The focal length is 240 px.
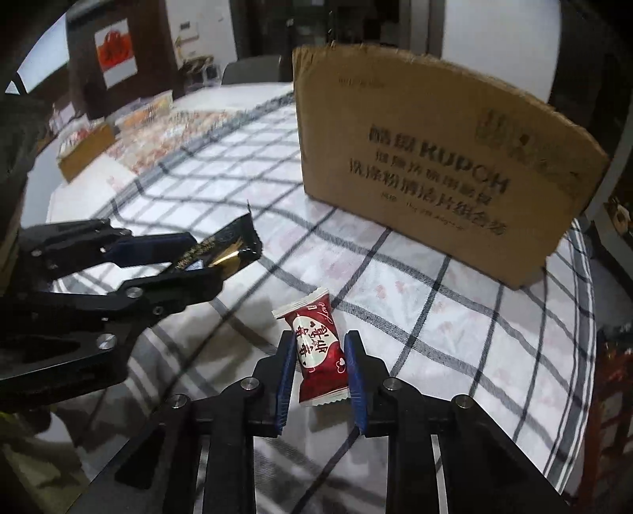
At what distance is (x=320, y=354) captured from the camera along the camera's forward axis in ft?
0.364

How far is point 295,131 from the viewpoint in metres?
0.358

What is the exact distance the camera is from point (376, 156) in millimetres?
164

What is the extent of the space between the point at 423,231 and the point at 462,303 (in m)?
0.069

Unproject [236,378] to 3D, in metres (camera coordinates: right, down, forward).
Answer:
(-0.057, 0.073, 0.149)

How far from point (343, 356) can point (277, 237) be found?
13.8 centimetres

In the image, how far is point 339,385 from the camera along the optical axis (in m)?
0.105

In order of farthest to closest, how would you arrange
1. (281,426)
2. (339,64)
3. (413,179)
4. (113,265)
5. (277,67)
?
(277,67), (113,265), (413,179), (339,64), (281,426)

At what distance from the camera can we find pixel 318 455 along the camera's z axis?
119mm

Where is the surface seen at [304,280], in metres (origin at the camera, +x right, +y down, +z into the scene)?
(-0.013, 0.007, 0.191)

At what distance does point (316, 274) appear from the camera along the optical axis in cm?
19.5

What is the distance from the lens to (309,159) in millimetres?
202

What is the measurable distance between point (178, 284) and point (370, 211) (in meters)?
0.170

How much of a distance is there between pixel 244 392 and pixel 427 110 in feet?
0.564

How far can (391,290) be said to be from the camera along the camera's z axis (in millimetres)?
183

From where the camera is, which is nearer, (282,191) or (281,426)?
(281,426)

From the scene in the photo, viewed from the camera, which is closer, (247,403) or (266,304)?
(247,403)
